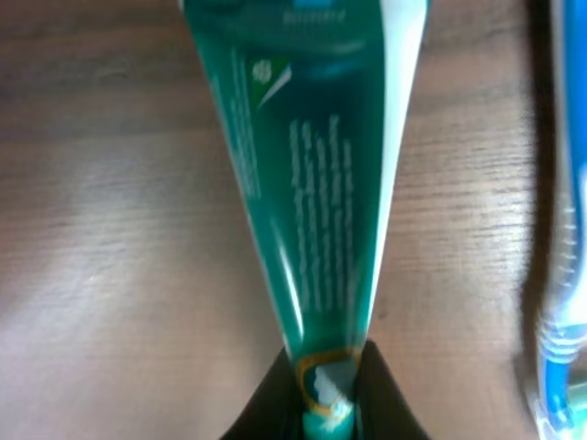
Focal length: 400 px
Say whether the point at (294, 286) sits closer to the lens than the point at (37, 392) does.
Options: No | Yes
Yes
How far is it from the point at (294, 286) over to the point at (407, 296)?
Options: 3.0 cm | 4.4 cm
4.4 cm
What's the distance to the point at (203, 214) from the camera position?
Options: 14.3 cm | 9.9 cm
9.9 cm
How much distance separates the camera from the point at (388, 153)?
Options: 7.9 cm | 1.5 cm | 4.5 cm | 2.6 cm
7.9 cm
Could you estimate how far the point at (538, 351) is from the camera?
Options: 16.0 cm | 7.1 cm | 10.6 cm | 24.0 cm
10.6 cm
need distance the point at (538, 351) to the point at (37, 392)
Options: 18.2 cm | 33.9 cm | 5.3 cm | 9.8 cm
18.2 cm
